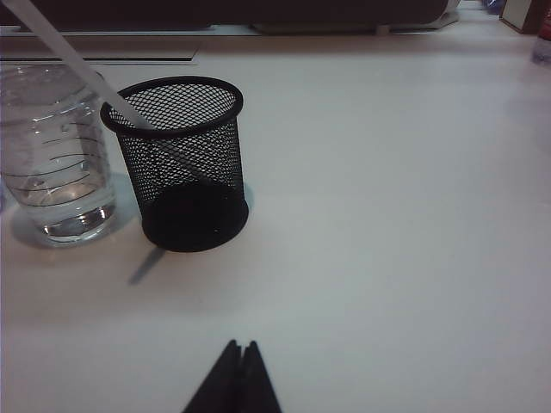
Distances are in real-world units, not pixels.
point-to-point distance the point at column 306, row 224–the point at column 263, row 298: 0.080 m.
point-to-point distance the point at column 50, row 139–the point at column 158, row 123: 0.081 m.
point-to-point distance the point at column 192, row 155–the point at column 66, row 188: 0.094 m.
